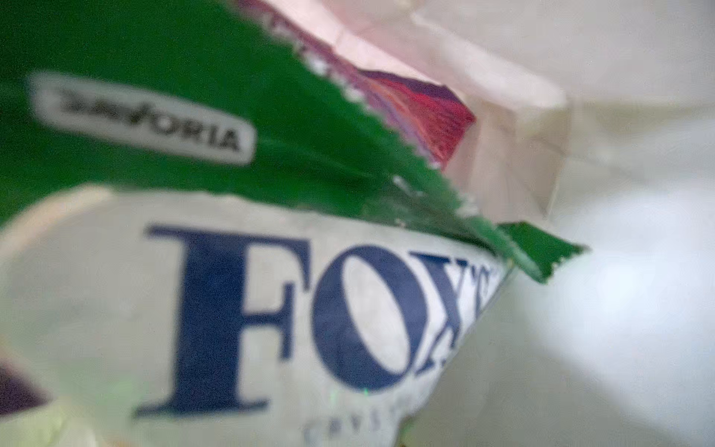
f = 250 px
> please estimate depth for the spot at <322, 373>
Close to 0.048m.
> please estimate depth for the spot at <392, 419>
Close to 0.057m.
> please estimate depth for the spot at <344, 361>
Close to 0.050m.
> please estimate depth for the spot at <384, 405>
Close to 0.056m.
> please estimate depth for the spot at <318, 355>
Close to 0.047m.
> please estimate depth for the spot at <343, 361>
Close to 0.050m.
